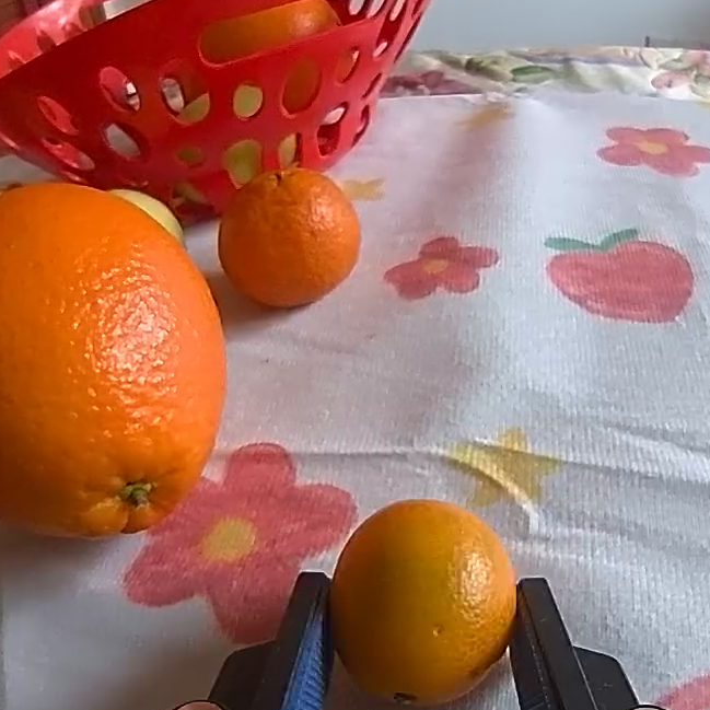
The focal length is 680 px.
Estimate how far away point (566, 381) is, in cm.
17.5
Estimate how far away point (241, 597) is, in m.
0.140
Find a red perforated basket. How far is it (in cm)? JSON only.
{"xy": [118, 101], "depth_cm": 18.4}
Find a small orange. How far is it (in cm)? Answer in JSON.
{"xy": [422, 600], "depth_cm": 9.9}
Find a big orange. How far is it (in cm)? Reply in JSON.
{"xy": [63, 333], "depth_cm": 11.2}
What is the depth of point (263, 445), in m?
0.171
